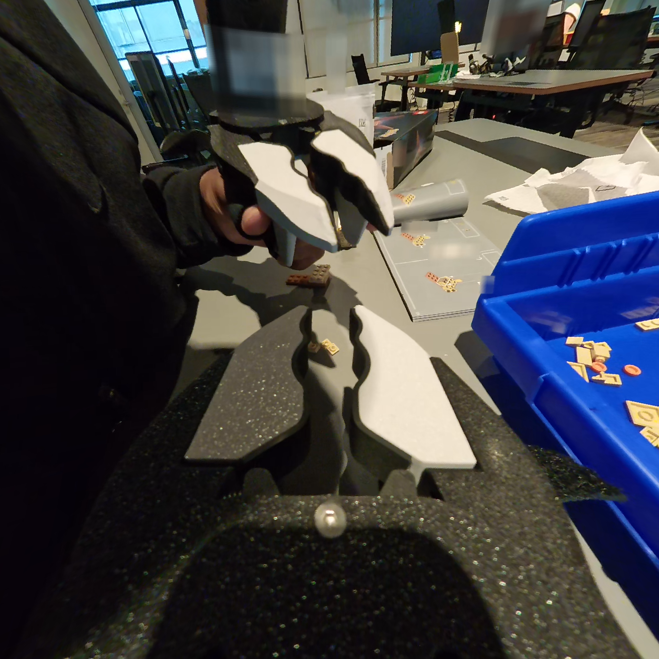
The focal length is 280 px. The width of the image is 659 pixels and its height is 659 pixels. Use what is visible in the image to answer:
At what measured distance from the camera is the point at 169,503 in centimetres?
5.5

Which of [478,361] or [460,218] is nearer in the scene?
[478,361]

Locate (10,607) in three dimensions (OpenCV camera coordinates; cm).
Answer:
(-14.4, 12.6, 12.5)

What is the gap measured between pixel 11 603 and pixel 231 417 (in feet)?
0.541

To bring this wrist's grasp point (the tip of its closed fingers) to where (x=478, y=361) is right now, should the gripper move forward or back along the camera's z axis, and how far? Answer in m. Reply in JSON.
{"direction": "forward", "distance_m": 0.067}

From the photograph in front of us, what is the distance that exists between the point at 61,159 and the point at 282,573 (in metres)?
0.233

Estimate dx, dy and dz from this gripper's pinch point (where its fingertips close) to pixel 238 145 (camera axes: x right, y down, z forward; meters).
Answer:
(-0.054, -0.099, 0.020)

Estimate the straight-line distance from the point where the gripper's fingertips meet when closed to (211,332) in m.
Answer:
0.173

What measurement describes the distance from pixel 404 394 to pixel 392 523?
0.036 metres

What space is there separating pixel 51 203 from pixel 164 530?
0.190m

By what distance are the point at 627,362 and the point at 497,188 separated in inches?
14.05

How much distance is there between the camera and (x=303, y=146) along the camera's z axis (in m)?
0.188

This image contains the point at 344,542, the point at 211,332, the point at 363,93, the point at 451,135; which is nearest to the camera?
the point at 344,542

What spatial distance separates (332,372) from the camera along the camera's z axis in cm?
21.9

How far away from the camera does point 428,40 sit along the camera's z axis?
4.450 m

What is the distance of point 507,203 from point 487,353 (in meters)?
0.283

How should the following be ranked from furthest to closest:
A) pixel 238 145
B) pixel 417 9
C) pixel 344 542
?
1. pixel 417 9
2. pixel 238 145
3. pixel 344 542

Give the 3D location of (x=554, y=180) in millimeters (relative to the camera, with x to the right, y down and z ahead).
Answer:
(293, -195, 361)

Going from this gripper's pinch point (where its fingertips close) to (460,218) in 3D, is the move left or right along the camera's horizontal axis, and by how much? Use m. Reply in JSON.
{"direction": "right", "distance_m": 0.177}

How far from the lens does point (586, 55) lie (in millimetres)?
2297

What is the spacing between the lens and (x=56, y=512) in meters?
0.152

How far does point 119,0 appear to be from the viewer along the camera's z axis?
159.06 inches

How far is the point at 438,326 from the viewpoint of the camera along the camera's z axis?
0.793 feet

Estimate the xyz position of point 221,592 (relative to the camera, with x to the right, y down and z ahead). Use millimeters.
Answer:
(-16, 39, 41)

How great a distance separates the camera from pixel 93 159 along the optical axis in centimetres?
18.8

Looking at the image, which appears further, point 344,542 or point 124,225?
point 124,225
